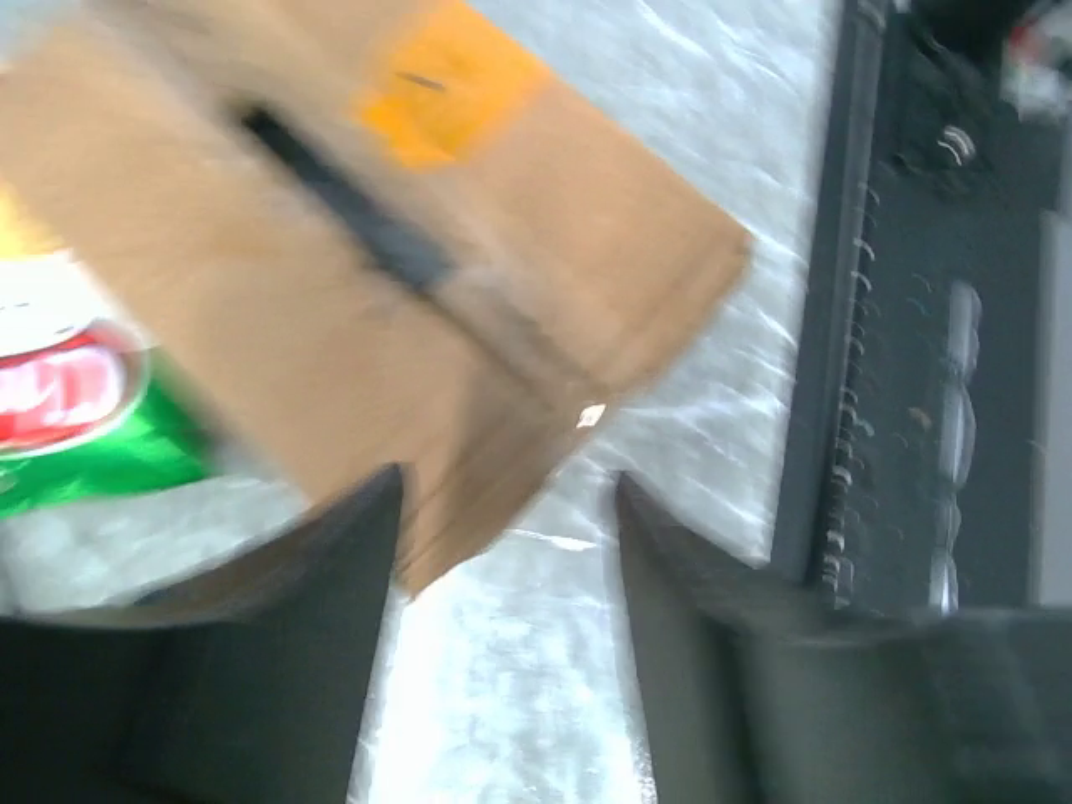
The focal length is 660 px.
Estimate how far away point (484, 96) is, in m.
0.228
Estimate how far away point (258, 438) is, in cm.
21.1
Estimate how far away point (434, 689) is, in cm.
37.3
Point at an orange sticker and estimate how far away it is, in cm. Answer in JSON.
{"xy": [456, 79], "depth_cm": 22.9}
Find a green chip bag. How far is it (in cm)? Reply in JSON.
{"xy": [94, 426], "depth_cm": 32.6}
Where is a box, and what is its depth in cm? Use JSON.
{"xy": [347, 372], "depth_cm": 21.4}
